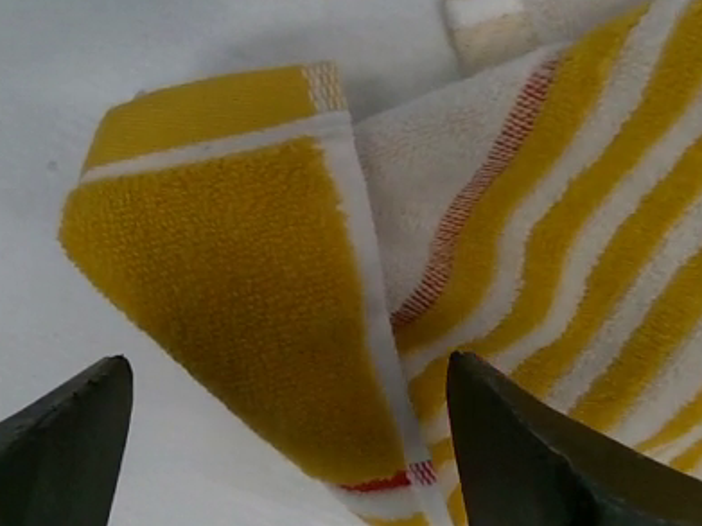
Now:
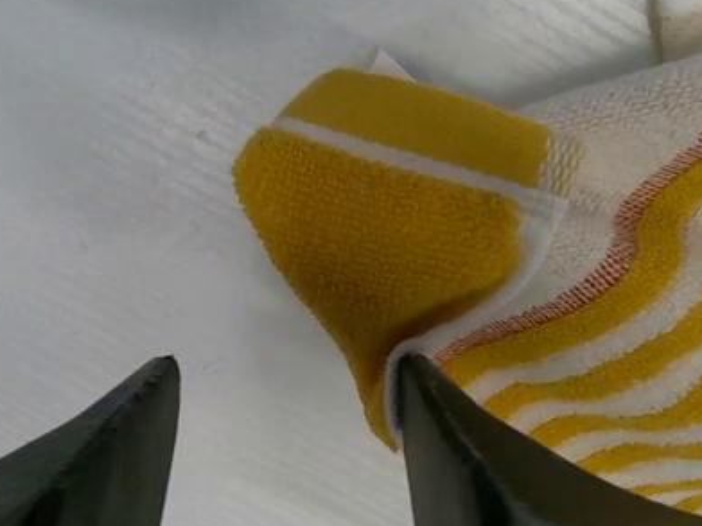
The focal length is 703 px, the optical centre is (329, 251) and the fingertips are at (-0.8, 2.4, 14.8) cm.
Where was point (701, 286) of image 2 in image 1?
[510, 298]
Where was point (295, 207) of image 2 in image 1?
[126, 233]
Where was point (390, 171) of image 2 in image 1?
[194, 166]
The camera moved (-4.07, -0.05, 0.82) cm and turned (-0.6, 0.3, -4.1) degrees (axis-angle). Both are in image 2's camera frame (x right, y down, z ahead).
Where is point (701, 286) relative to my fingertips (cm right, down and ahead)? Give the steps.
Same point in image 1: (510, 298)
Lens distortion: small
With the camera's turn undone = (510, 298) rotated by (0.6, -0.3, 4.1) degrees = (502, 303)
Shift in x = 502 - 701 = -199 px
Pixels from centre = 502 - 329 = 173 px
Depth = (focal length · move right - pixels from centre · move ahead) / shift = (703 · (-4.07) - 173 · 0.82) / (-199) = (-2861.21 - 141.86) / (-199) = -3003.07 / (-199) = 15.1 cm
Right of the camera = (x - centre x) · depth / focal length = (701 - 329) · 15.1 / 703 = 8.0 cm
Down from the camera = (y - centre y) · depth / focal length = (286 - 251) · 15.1 / 703 = 0.8 cm
From the fingertips = (right, down, depth) - fingertips = (8.0, 0.8, 15.1) - (-0.8, 2.4, 14.8) = (8.8, -1.6, 0.3) cm
Between the fingers? no
